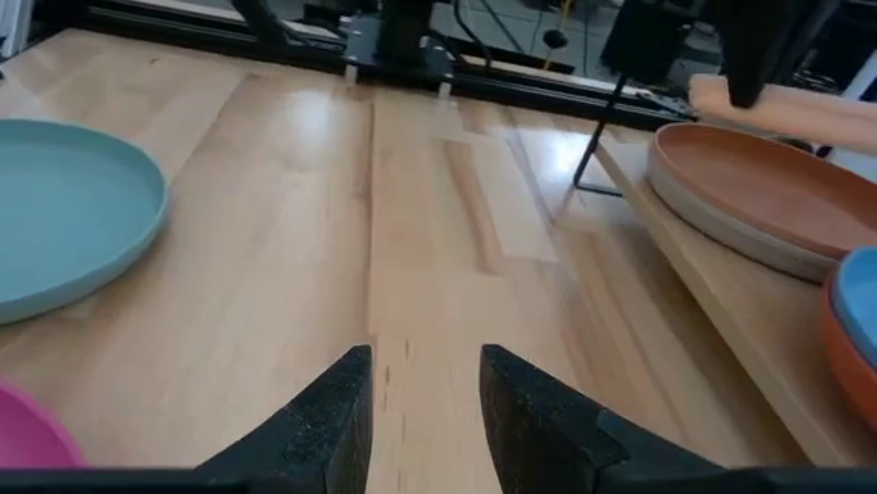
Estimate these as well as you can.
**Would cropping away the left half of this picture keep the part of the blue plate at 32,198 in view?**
no

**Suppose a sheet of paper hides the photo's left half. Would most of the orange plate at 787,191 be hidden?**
no

